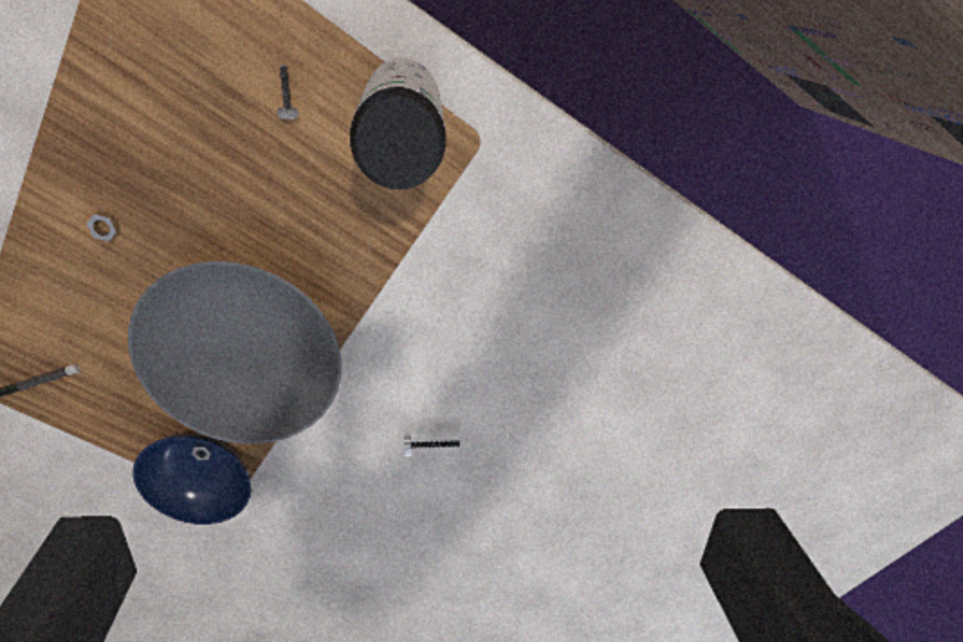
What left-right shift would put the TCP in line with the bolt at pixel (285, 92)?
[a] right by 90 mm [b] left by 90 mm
[b]
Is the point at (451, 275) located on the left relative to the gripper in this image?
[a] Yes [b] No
[b]
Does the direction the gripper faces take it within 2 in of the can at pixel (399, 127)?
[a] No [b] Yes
[b]
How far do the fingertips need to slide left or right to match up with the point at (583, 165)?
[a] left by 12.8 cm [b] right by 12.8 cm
[b]
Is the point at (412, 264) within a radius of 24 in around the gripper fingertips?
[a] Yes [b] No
[a]
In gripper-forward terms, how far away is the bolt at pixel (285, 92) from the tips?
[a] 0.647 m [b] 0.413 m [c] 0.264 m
[b]
